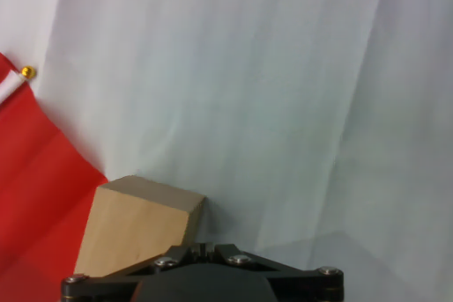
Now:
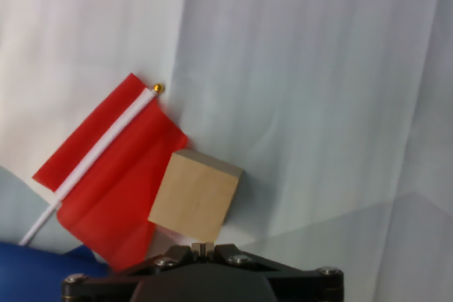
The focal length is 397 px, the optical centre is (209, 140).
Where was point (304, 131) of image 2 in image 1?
[208, 140]
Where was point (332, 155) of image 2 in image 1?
[241, 172]
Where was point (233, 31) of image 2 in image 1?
[127, 6]
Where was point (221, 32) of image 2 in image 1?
[111, 6]
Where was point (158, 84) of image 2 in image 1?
[27, 68]
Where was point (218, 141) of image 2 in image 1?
[100, 144]
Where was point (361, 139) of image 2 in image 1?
[278, 155]
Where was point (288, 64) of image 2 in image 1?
[192, 53]
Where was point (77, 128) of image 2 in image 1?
out of view
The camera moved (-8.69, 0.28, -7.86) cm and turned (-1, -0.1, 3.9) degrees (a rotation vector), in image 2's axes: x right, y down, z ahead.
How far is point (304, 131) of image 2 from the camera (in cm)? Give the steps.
Match in image 1: (208, 140)
Lens distortion: small
Corrected for the turn = (208, 140) rotated by (1, 0.1, -3.9) degrees = (208, 133)
Shift in x = 208 - 304 = -96 px
Pixels from centre = 208 - 209 = -1 px
Depth = (focal length * move right - pixels from centre * move ahead) / shift = (397 * (-8.69) - (-1) * (-7.86)) / (-96) = (-3449.93 - 7.86) / (-96) = -3457.79 / (-96) = 36.0 cm
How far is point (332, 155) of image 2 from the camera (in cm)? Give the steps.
Match in image 1: (241, 172)
Lens distortion: small
Corrected for the turn = (241, 172) rotated by (1, 0.1, -3.9) degrees = (244, 163)
Shift in x = 244 - 332 = -88 px
Pixels from centre = 244 - 209 = 35 px
Depth = (focal length * move right - pixels from centre * move ahead) / shift = (397 * (-8.69) - 35 * (-7.86)) / (-88) = (-3449.93 - (-275.1)) / (-88) = -3174.83 / (-88) = 36.1 cm
